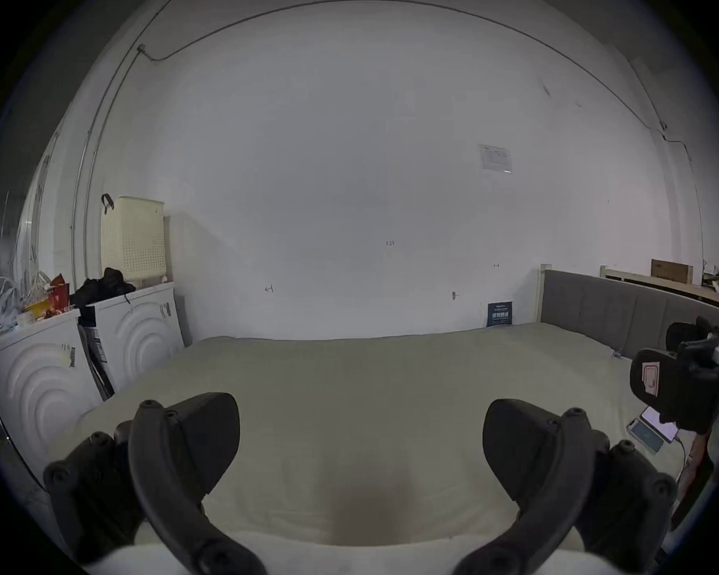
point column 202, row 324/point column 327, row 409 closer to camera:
point column 327, row 409
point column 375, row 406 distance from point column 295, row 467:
11.0 inches
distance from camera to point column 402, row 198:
42.6 inches
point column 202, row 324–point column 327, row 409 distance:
42.6 inches
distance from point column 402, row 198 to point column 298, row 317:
32.4 inches
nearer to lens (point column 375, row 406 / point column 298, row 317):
point column 375, row 406
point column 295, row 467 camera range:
13.8 inches
